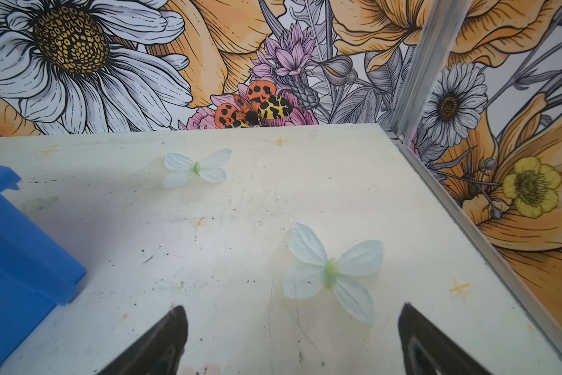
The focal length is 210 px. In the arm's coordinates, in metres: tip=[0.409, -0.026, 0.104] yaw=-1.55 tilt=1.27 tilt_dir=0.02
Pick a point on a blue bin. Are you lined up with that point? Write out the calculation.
Blue bin: at (41, 282)
Going straight down, the gripper lands at: (294, 362)
Offset right in the image ~ -0.198 m
Offset up in the image ~ 0.038 m
Image right, in the arm's axes = (cos(yaw), sin(yaw)) = (cos(-1.55), sin(-1.55)) = (0.021, -1.000)
Image up, in the arm's axes = (-sin(yaw), cos(yaw)) = (1.000, 0.021)
Move = offset right * image right + offset up * image up = -0.198 * (0.021, -1.000) + 0.038 * (1.000, 0.021) = (0.034, 0.199) m
New position = tip + move = (0.409, -0.026) + (0.034, 0.199) = (0.443, 0.173) m
Length of the move = sqrt(0.034**2 + 0.199**2) = 0.202 m
Lined up (within 0.02 m)? 0.202 >= 0.02, so no
